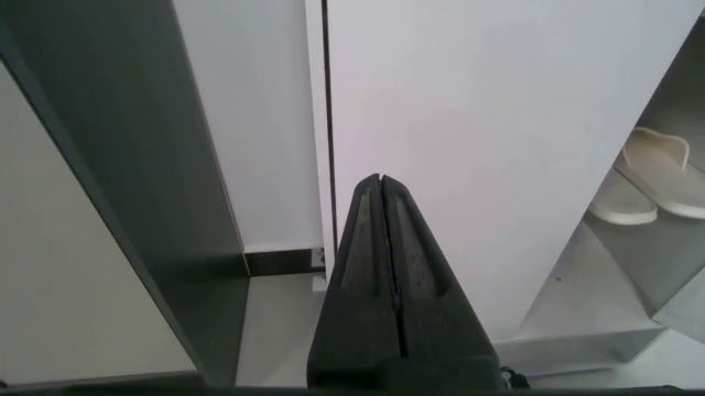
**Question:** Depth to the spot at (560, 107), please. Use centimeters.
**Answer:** 26.0

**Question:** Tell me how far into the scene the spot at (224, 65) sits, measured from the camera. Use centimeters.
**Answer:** 48.0

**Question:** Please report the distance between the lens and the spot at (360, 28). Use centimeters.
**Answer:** 20.8

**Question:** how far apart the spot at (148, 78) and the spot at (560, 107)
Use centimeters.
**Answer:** 36.9

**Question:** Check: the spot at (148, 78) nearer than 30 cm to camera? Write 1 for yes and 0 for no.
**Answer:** 0

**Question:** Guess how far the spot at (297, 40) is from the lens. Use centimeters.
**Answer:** 46.8

